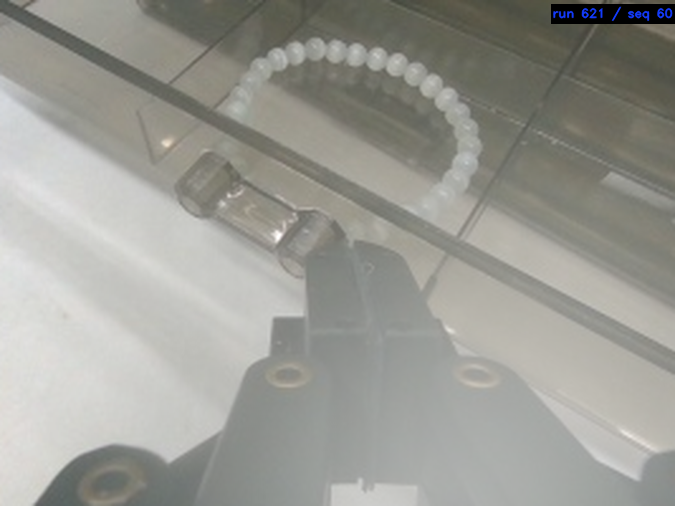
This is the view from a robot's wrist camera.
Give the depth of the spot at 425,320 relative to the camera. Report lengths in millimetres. 79mm
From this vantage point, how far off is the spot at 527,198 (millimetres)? 179mm
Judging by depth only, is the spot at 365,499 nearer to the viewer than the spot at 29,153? yes
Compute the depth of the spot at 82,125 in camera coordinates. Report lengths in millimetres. 178mm
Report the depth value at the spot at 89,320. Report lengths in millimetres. 140mm
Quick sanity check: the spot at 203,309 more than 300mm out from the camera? no
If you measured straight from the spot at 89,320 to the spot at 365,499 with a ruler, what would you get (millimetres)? 83mm
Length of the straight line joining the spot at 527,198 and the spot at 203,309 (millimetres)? 106mm
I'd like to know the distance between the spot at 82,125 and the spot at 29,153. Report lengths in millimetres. 20mm
